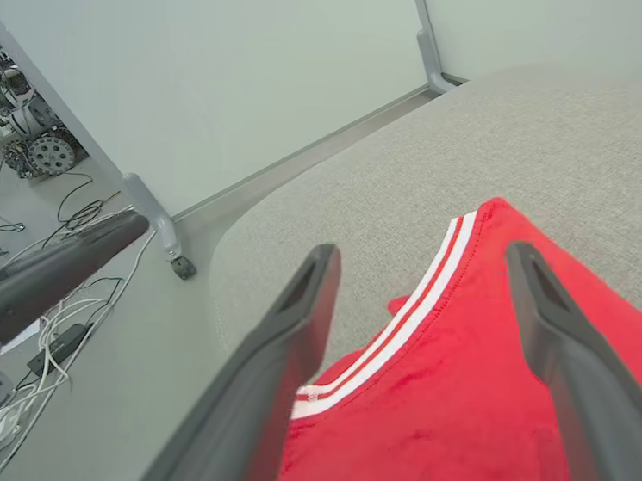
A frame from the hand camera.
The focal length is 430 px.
Prompt: Taking pixel x=455, y=438 as the reference, how far behind it is pixel x=600, y=48 in depth? Answer in a sentence.
Response: The depth gap between pixel x=455, y=438 and the farther pixel x=600, y=48 is 48.1 cm.

Prompt: Taking pixel x=506, y=72 as the reference, how far behind it is pixel x=216, y=167 in depth? Answer in a sentence.
Response: The depth gap between pixel x=506, y=72 and the farther pixel x=216, y=167 is 69.0 cm.

Prompt: Taking pixel x=393, y=459 as the reference, how far behind it is pixel x=219, y=116 in depth? Answer in a sentence.
Response: The depth gap between pixel x=393, y=459 and the farther pixel x=219, y=116 is 93.1 cm.

Prompt: Kindly provide the distance between pixel x=219, y=116 and pixel x=393, y=459. Answer in a sentence.
Response: A string stretched from pixel x=219, y=116 to pixel x=393, y=459 would measure 105.2 cm.

Prompt: Where along the depth axis is pixel x=314, y=152, counting from the camera? Answer in a sentence.
Response: From the viewpoint of this photo, pixel x=314, y=152 is 123.6 cm away.

Prompt: Distance from pixel x=216, y=167 to pixel x=600, y=48? Answer in a sentence.
Response: The 3D distance between pixel x=600, y=48 and pixel x=216, y=167 comes to 93.2 cm.

